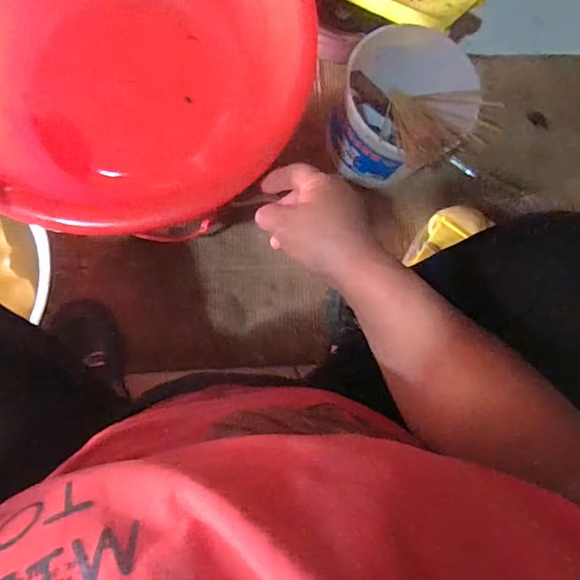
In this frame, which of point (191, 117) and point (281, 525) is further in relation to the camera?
point (191, 117)

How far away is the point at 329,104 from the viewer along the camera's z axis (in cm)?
80.2

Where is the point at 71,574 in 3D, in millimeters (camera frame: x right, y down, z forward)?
(-74, 97, 158)

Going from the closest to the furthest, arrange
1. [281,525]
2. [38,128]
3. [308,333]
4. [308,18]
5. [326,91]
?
1. [281,525]
2. [308,18]
3. [38,128]
4. [308,333]
5. [326,91]

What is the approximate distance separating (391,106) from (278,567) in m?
0.653

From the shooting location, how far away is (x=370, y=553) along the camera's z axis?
0.159 metres

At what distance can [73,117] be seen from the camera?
1.641ft

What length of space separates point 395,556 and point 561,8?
1.050 metres

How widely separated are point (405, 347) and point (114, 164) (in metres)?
0.366

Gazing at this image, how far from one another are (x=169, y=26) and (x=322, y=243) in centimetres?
33.6

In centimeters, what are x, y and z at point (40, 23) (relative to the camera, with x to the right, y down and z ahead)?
(-25.7, -27.4, 48.8)

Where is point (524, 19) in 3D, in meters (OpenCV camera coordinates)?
(0.434, -0.501, 0.918)

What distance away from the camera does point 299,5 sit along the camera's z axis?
427 millimetres

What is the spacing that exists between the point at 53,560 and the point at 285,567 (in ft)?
0.277

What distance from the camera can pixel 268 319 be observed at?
2.390 feet

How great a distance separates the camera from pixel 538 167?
817mm

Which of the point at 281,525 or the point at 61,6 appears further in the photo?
the point at 61,6

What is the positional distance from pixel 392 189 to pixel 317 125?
181 mm

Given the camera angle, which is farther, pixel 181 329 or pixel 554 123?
pixel 554 123

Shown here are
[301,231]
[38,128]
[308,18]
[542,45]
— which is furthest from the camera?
[542,45]

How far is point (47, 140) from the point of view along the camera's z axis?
0.489 m

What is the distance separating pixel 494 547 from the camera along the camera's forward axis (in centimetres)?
17.4

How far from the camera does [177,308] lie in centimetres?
72.8
